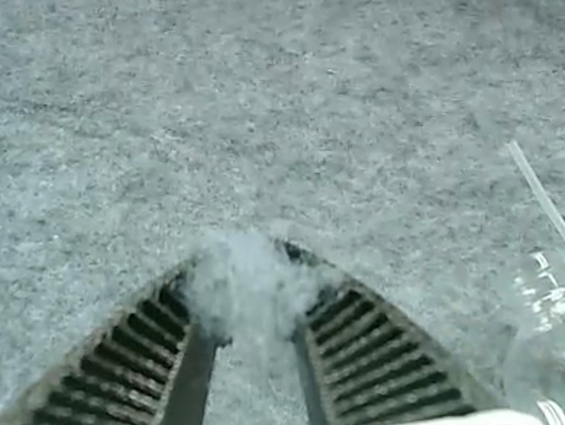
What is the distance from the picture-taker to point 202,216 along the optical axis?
21.3cm

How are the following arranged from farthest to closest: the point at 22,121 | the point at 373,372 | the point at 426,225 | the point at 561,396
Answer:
the point at 22,121, the point at 426,225, the point at 561,396, the point at 373,372

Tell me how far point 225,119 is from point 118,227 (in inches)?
2.15

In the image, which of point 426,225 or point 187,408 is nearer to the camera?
point 187,408

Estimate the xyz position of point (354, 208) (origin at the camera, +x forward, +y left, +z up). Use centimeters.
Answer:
(21.4, -2.3, 0.1)

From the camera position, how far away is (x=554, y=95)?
9.38 inches

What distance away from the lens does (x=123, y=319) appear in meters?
0.109

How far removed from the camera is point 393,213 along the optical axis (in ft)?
0.700

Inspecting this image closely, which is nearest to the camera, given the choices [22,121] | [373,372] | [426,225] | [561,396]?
[373,372]

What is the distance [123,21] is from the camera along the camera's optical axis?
258 mm

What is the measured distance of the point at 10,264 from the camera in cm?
20.5

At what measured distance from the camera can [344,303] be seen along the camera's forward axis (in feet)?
0.368

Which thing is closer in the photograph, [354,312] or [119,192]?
[354,312]

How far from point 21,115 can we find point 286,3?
11.3 centimetres

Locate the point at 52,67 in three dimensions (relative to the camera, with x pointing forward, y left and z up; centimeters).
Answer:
(24.6, 8.8, 5.5)

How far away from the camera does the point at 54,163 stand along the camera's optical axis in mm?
224

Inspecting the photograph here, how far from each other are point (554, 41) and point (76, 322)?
0.201m

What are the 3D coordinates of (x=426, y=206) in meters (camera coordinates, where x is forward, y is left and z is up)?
(0.215, -0.047, 0.002)

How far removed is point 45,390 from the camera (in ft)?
0.302

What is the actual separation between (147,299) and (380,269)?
104 millimetres

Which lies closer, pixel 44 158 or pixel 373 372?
pixel 373 372

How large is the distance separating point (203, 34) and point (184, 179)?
6.8cm
